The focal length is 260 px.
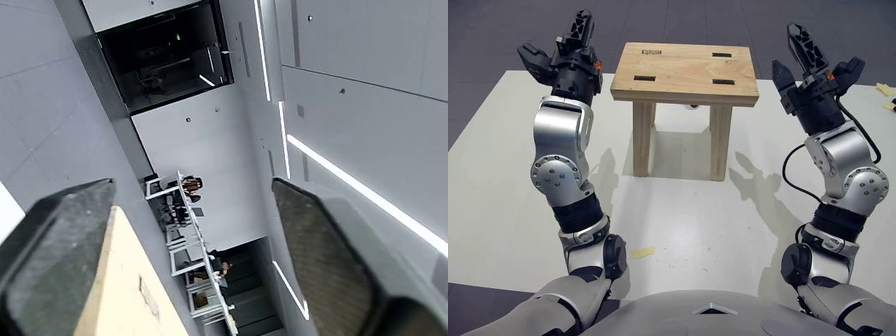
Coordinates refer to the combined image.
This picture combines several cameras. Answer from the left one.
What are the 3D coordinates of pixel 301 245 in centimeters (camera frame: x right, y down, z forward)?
(2.3, 2.3, 7.9)

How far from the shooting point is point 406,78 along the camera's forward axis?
67.91 inches

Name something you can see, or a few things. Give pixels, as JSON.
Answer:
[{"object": "doorway", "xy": [166, 54]}]

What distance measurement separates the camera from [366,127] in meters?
2.167

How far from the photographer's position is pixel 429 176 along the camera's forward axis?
173.8 cm

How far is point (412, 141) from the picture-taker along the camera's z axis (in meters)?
1.795

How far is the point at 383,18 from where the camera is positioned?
177.8 centimetres

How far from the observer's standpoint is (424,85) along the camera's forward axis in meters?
1.624

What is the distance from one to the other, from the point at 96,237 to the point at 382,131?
2321 mm

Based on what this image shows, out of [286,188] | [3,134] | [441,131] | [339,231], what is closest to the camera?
[339,231]

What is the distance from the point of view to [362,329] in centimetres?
5.7

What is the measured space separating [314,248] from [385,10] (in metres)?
2.215

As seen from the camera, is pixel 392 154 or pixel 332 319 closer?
pixel 332 319

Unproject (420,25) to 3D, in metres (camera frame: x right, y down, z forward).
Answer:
(1.118, -0.812, 1.559)

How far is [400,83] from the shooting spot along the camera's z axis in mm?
1778

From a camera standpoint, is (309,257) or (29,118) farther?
(29,118)

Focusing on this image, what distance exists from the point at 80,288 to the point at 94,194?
0.028 m

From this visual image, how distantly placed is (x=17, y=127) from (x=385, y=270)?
169.8 centimetres
